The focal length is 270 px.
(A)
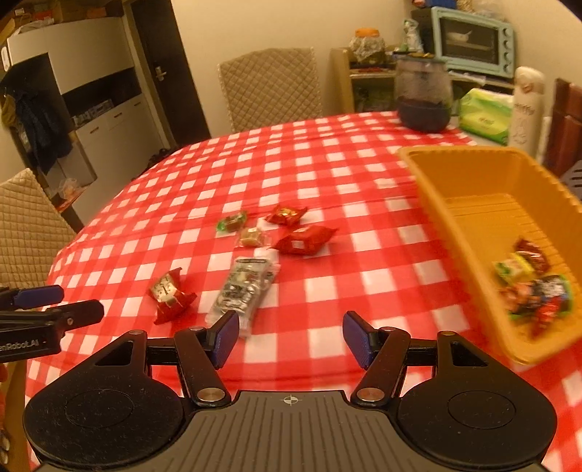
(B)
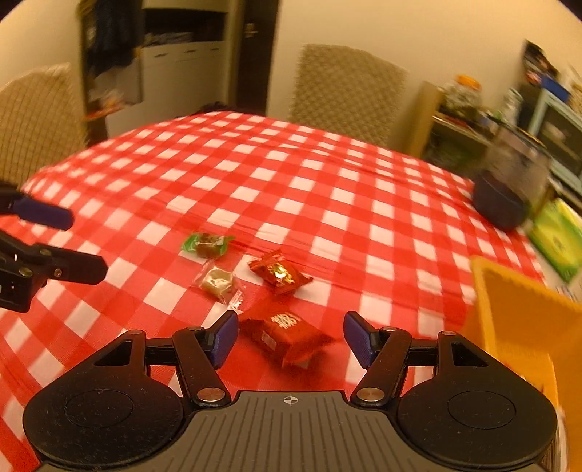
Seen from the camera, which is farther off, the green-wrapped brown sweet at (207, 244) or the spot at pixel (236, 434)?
green-wrapped brown sweet at (207, 244)
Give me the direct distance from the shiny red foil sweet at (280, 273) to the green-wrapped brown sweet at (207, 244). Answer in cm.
6.9
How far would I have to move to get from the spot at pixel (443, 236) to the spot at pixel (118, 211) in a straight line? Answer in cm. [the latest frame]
39.4
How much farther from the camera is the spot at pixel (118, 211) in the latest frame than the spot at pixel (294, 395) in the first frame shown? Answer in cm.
20.5
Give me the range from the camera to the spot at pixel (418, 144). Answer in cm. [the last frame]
87.0
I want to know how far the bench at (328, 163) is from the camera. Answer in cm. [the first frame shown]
42.8
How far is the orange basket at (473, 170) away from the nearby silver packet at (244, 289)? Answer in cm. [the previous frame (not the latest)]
31.9
